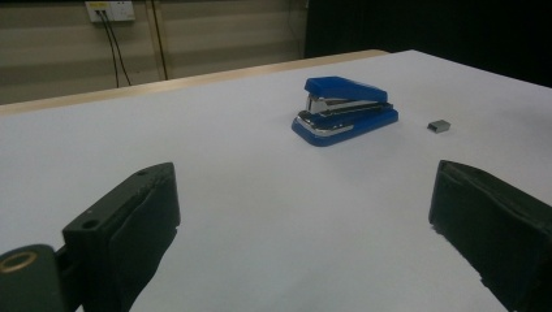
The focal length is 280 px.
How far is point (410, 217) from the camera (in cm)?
22.0
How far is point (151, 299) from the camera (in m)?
0.16
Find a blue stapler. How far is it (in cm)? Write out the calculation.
Position in the image: (349, 109)
Opposite edges: (294, 121), (382, 89)
Span in the image = √((382 - 294)² + (121 - 89)²) = 94 px
Real span ≈ 11.3 cm
Depth = focal length × real span / span in the image = 280 × 11.3 / 94 = 33.7 cm
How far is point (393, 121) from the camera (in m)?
0.35
